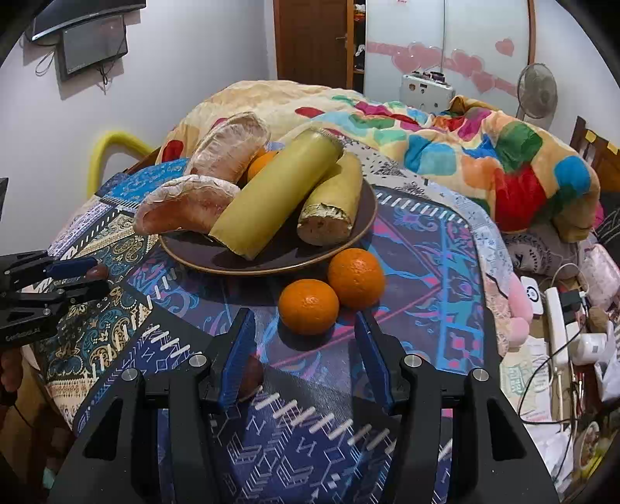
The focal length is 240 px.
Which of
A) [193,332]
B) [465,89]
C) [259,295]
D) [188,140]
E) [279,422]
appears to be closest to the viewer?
[279,422]

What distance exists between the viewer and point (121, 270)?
171 mm

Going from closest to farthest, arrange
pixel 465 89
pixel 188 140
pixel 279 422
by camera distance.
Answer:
pixel 279 422 < pixel 188 140 < pixel 465 89

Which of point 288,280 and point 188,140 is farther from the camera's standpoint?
point 188,140

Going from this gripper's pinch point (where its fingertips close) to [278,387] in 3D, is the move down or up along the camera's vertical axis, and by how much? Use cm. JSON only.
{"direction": "down", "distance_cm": 3.1}

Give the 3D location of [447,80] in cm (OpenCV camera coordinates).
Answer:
(110.3, -134.8, 119.7)

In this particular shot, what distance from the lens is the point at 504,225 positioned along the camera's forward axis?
355 millimetres

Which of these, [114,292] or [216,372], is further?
[114,292]

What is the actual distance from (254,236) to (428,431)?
12.9cm

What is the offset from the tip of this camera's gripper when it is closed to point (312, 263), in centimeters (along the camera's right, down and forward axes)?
(0.4, -3.3, 1.1)

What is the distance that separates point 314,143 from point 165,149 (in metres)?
0.691

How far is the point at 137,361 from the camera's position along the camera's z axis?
0.374ft

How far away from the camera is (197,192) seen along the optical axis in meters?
0.162

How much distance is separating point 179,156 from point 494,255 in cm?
81.7

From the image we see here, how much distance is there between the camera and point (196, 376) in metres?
0.066

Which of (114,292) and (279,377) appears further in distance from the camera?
(114,292)

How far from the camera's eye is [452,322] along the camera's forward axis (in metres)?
0.130

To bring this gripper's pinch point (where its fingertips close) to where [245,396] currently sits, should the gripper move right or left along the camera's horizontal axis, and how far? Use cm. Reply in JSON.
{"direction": "left", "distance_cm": 3.0}

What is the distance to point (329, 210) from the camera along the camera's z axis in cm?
14.2

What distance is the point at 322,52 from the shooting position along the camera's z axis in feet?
5.850

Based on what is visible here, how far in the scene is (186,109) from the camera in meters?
1.310

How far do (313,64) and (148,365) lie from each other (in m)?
2.758

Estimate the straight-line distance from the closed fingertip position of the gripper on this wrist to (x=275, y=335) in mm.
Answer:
20

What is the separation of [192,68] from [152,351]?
6.181ft

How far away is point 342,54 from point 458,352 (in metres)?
2.652

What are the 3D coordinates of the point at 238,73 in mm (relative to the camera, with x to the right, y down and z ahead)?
(-590, -1687, 1668)

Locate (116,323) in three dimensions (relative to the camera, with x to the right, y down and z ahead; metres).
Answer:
(-0.138, 0.049, 0.132)
